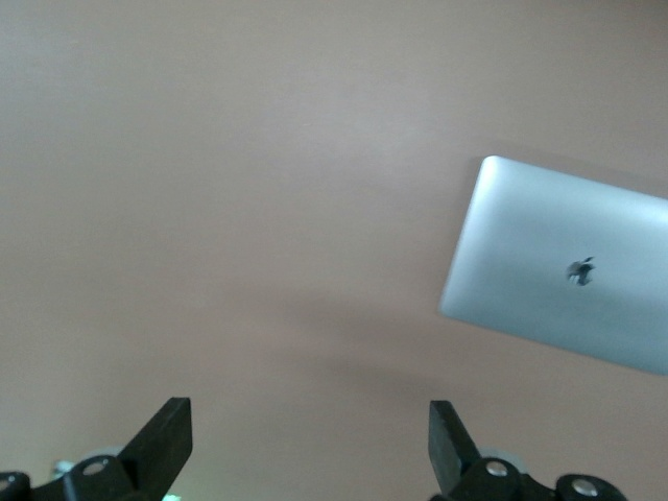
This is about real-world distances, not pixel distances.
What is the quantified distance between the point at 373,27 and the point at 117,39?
0.333m

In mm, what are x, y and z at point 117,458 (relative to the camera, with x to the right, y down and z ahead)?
(-59, 55, 108)

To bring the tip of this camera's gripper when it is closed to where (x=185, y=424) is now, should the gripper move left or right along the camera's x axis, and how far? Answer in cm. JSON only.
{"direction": "left", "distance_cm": 4.5}

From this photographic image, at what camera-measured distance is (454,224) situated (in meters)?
0.514

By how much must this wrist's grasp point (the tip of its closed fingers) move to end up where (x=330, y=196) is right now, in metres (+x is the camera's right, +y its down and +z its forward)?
(0.001, -0.138, 0.359)

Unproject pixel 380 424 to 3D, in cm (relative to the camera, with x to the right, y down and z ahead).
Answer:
(5.9, 23.2, 55.3)

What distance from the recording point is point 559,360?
52.2cm

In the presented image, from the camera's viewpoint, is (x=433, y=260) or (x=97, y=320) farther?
(x=97, y=320)

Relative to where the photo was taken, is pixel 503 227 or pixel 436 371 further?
pixel 436 371

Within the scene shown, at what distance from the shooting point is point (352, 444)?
0.560m

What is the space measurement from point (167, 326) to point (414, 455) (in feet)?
1.270

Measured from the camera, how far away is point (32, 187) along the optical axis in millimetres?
558

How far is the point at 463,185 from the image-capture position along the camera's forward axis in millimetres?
508

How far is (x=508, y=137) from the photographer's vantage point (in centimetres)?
49.6

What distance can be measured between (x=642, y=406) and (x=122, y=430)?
2.351 feet

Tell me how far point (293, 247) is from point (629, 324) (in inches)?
17.21

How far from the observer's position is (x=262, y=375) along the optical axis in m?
0.560

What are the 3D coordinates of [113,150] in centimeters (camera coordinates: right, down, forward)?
(-30.2, -14.1, 54.1)

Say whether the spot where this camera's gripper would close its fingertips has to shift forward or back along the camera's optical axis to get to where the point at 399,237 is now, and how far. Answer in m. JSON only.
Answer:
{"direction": "forward", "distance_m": 0.358}

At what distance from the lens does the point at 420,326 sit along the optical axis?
53.3cm

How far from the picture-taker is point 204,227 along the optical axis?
542 millimetres

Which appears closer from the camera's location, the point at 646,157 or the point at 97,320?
the point at 646,157

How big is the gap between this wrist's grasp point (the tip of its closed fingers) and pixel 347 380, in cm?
40.1

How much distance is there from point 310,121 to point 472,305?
1.027ft

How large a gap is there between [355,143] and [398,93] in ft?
0.264
